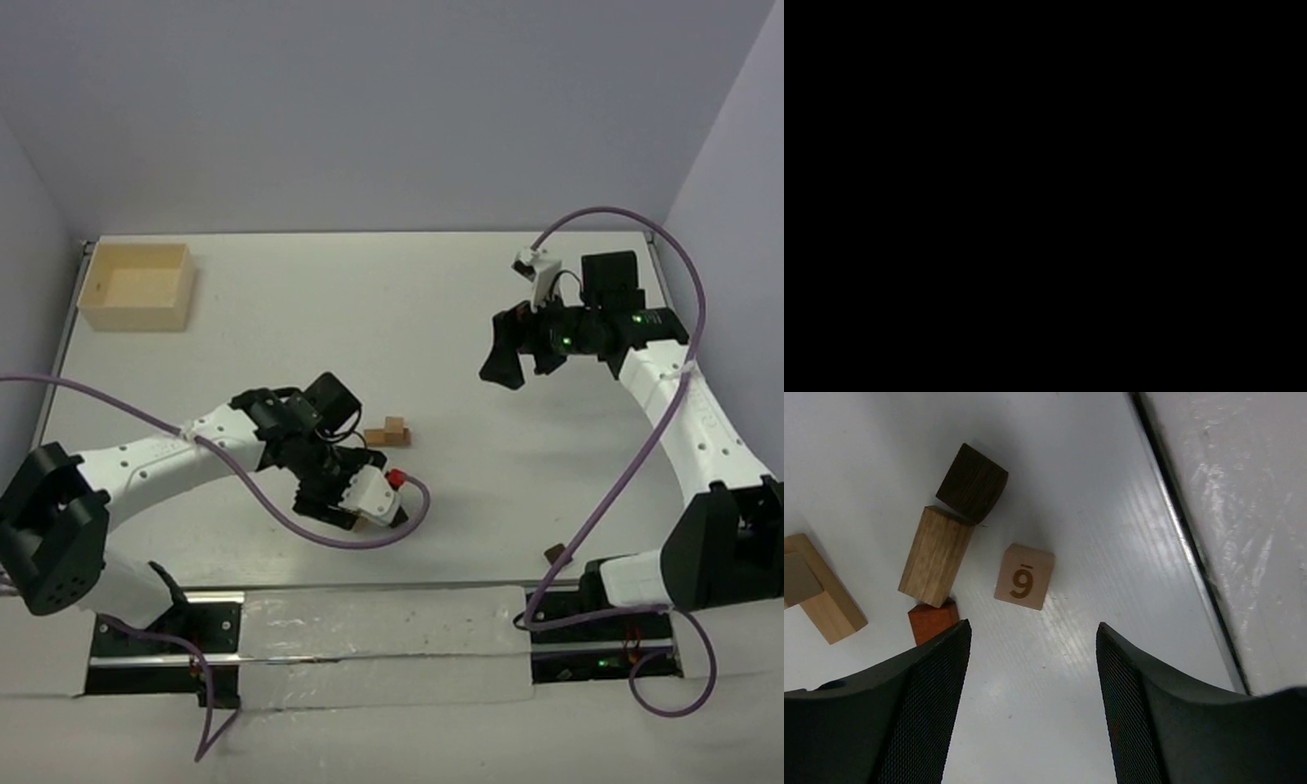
If I'm looking through this camera, how far away is the tan bar near column 935, row 551 (centimetres)? No need to be exact. Spell it out. twenty centimetres
Between the dark brown cube near column 972, row 483 and the tan bar near column 935, row 551, what's the distance (centimetres)? No need to be exact. Spell it out. five centimetres
What's the 3D distance the point at column 1009, row 651 to the reddish-brown cube near column 934, row 622 (centimetres)? No need to be exact. Spell it out. six centimetres
